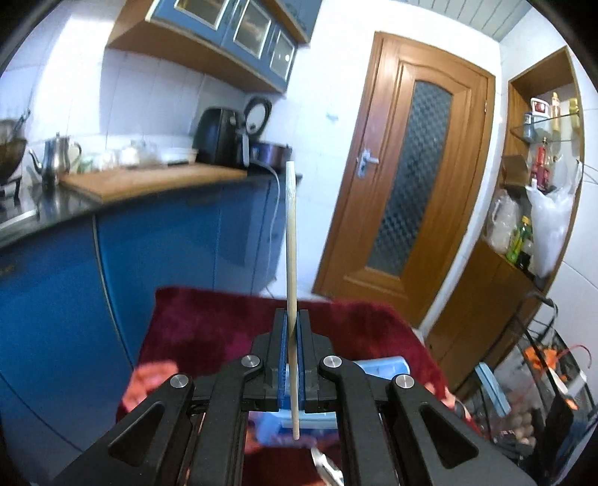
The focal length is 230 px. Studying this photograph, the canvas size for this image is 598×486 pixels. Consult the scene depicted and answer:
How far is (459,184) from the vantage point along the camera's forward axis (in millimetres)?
1085

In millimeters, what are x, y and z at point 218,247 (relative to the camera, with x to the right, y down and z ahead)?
(-288, -32, 844)

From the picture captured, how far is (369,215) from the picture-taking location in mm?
1338

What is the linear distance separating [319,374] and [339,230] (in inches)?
54.95

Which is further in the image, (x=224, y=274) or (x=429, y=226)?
(x=429, y=226)

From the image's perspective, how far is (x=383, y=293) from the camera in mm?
1471

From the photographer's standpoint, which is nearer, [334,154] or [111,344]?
[111,344]

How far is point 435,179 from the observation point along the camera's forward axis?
1.136m

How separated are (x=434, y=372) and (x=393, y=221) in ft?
3.564

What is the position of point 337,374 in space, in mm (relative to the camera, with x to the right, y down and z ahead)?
(15, 41, 72)

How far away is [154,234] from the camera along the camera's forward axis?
1.689ft

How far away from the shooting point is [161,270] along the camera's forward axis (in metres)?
0.585

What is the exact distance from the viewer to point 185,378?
6.7cm

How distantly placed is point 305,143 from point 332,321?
1.196 metres

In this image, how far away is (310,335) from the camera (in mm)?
97

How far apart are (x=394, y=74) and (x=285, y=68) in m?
0.670
